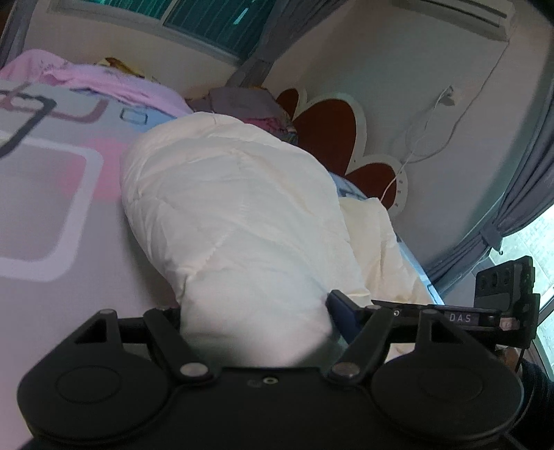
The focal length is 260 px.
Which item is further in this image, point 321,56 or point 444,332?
point 321,56

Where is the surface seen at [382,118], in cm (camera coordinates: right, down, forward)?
(64.1, -67.1, 128.5)

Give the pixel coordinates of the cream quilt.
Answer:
(235, 215)

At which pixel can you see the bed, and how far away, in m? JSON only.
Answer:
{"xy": [52, 215], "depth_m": 0.203}

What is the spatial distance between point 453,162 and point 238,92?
1.377 m

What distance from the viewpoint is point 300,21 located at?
142.9 cm

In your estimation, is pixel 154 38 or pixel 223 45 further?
pixel 223 45

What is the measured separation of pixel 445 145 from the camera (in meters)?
1.013

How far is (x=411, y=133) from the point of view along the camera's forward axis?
115.2cm

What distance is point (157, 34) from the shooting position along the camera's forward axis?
118.9 centimetres

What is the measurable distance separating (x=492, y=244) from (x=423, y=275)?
0.328 metres

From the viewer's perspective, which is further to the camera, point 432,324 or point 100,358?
point 432,324

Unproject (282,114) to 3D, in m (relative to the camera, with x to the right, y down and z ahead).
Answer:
(0.068, -0.756, 1.499)

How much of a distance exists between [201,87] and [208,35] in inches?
16.39

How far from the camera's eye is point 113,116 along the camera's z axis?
41.2 centimetres

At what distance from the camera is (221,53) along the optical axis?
1513 mm

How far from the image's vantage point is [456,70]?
0.920 metres

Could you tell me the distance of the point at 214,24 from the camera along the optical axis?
132.9 cm

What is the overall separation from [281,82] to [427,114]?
1217mm

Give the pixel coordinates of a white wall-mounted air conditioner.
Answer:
(454, 13)
